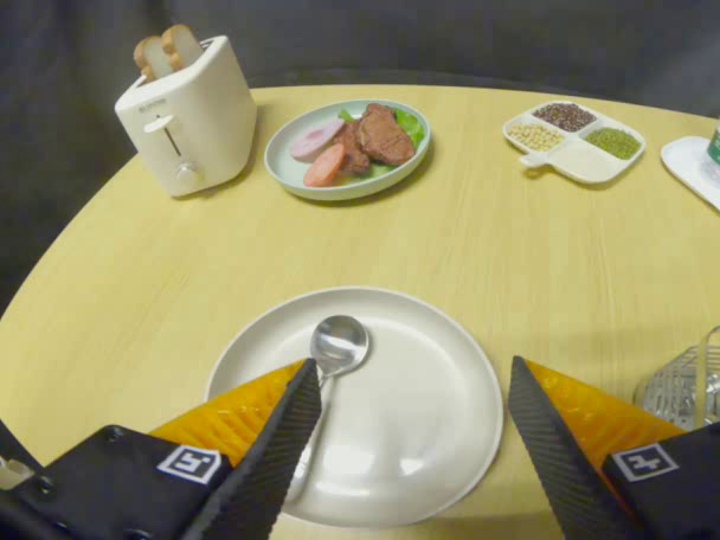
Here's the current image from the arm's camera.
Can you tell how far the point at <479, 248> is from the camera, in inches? 13.8in
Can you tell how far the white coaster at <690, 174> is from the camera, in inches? 13.2in
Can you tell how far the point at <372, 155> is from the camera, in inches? 17.3in
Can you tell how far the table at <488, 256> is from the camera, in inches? 13.5in
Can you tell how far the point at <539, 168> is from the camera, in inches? 15.9in
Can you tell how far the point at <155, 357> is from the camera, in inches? 13.4in
